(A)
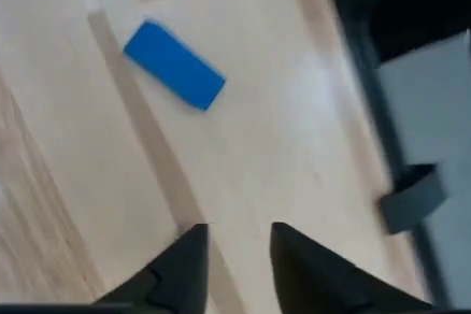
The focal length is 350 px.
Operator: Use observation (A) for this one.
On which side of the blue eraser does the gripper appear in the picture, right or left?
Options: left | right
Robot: right
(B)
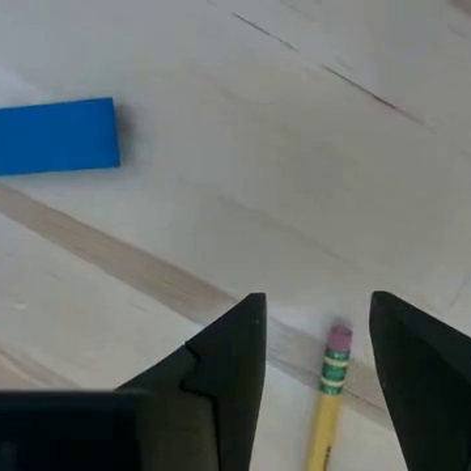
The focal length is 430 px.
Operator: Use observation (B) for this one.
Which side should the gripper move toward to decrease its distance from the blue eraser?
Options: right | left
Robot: left
